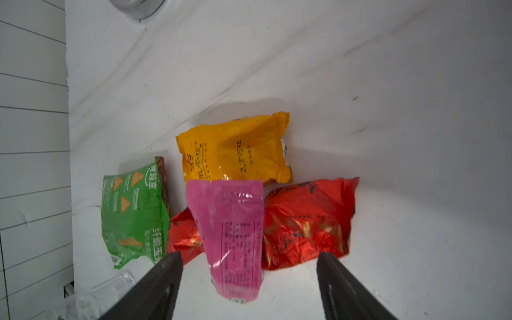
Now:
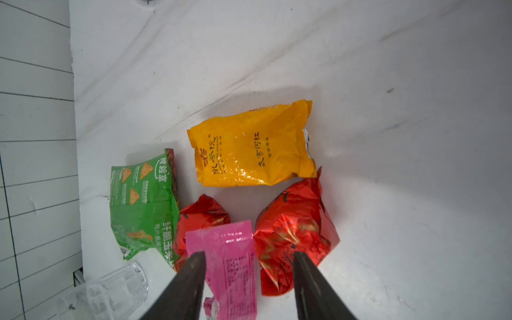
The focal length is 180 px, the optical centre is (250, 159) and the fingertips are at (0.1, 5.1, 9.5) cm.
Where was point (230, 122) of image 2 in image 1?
[215, 130]
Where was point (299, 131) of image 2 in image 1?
[278, 140]
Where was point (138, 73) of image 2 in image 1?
[131, 86]
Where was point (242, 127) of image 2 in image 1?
[225, 135]
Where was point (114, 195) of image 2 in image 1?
[105, 203]
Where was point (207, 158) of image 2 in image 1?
[193, 163]
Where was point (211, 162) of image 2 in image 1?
[197, 167]
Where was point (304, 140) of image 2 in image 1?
[282, 148]
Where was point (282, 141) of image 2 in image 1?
[262, 149]
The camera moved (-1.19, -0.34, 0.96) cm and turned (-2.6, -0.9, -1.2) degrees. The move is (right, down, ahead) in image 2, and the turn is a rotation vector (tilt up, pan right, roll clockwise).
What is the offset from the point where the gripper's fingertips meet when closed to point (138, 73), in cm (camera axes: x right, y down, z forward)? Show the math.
In image 1: (131, 86)
Lens distortion: small
With the camera's turn undone = (131, 86) rotated by (2.6, 0.9, 1.2) degrees = (134, 75)
Disparity in x = 134 - 138 = -4 px, too small to triangulate
Estimated depth ~ 24.5 cm
Right of the camera ~ -15.3 cm
Down from the camera ~ -11.0 cm
From the fingertips = (right, down, depth) - fingertips = (-15.3, -11.0, 24.5) - (0.1, 5.1, 9.5) = (-15.4, -16.1, 15.0) cm
Would the fingertips close on that exact spot? no
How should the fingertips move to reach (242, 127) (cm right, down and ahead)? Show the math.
In image 1: (225, 135)
Lens distortion: small
With the camera's turn undone = (225, 135) rotated by (2.6, 0.9, 1.2) degrees = (228, 126)
Disparity in x = 228 - 242 = -14 px
Pixels from centre = 228 - 250 = -22 px
Depth = (focal length * move right - pixels from centre * move ahead) / disparity = (180 * (-1.19) - (-22) * 0.96) / (-14) = (-214.2 - (-21.12)) / (-14) = -193.08 / (-14) = 13.8 cm
Right of the camera ~ -0.7 cm
Down from the camera ~ -2.3 cm
From the fingertips = (right, down, depth) - fingertips = (-0.7, -2.3, 13.8) - (0.1, 5.1, 9.5) = (-0.8, -7.4, 4.3) cm
Would the fingertips close on that exact spot? no
